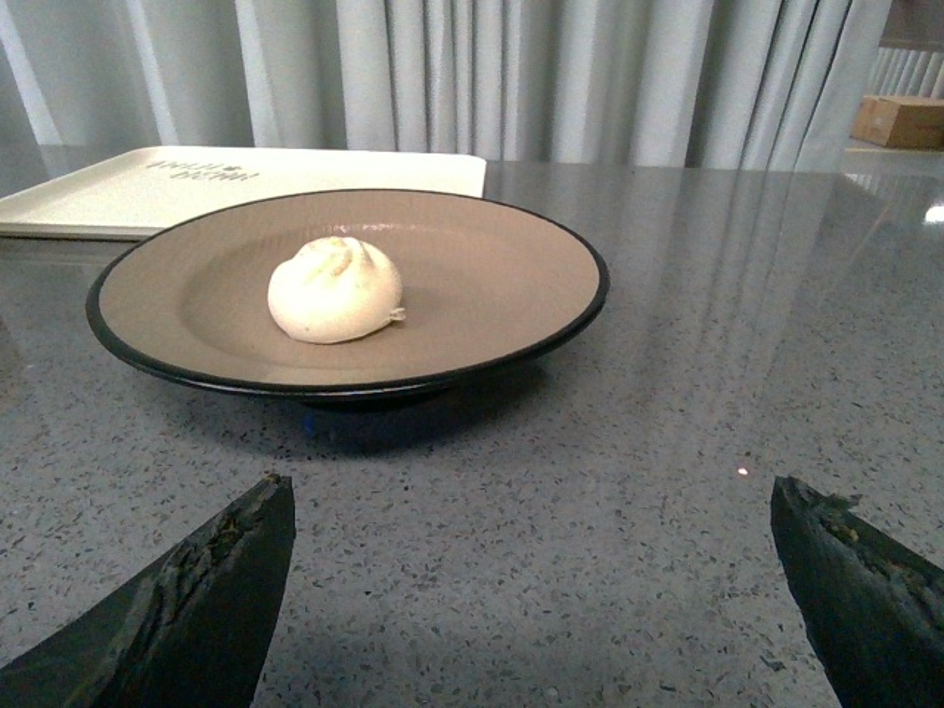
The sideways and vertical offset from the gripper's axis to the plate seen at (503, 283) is 7 mm right and 45 mm down.
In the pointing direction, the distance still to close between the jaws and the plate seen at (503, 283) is 200 mm.
